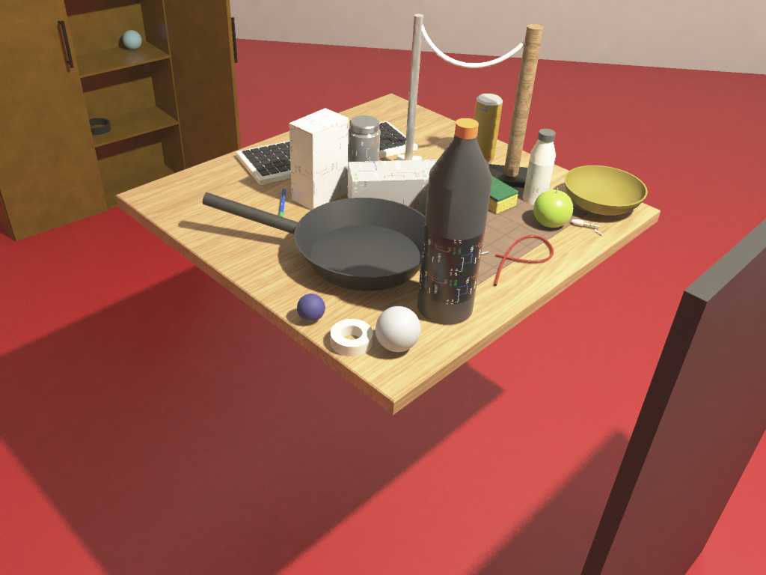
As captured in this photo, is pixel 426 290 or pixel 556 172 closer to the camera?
pixel 426 290

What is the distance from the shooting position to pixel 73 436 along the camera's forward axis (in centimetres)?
193.7

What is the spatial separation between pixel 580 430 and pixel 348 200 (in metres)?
1.066

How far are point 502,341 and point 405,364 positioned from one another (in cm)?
128.6

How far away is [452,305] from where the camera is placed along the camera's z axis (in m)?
1.119

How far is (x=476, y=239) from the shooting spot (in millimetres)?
1060

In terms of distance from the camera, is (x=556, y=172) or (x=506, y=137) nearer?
(x=556, y=172)

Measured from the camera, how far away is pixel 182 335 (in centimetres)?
226.8

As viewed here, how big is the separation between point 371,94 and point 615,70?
1.438 meters

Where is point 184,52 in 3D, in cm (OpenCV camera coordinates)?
(-69.4, -82.2, 261.1)

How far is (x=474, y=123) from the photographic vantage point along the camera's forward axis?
0.986m

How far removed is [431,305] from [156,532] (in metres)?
0.999

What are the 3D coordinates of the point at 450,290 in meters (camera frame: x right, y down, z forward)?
(0.100, 0.004, 1.100)

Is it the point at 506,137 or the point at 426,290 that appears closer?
the point at 426,290

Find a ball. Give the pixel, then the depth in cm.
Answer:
(310, 307), 110.6 cm

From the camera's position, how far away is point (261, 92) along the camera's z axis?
3.726m

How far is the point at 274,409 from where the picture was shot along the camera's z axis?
2044 millimetres

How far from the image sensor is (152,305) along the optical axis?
7.789ft
